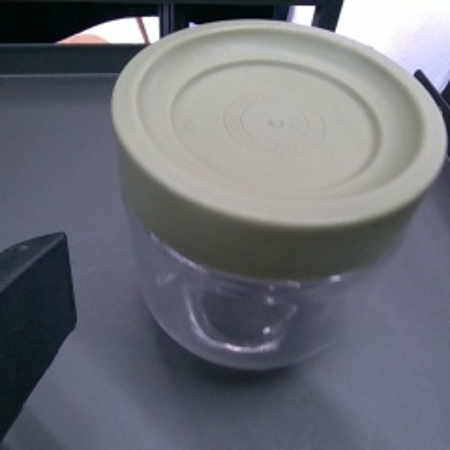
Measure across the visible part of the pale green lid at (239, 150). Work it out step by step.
Physical size ≈ 7.0 cm
Edge pixels: (122, 150), (445, 150)
Size in the image = 445 - 122 = 323 px
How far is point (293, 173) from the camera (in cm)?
9.1
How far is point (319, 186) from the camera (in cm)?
8.8
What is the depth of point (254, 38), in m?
0.118
